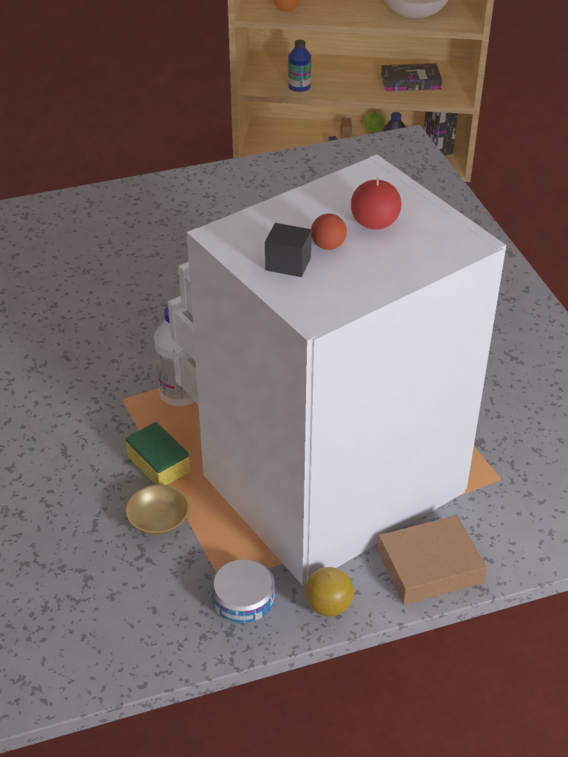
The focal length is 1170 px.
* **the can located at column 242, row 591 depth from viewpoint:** 1.55 metres
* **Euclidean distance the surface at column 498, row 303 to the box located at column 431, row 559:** 0.61 metres
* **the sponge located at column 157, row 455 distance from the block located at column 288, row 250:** 0.49 metres
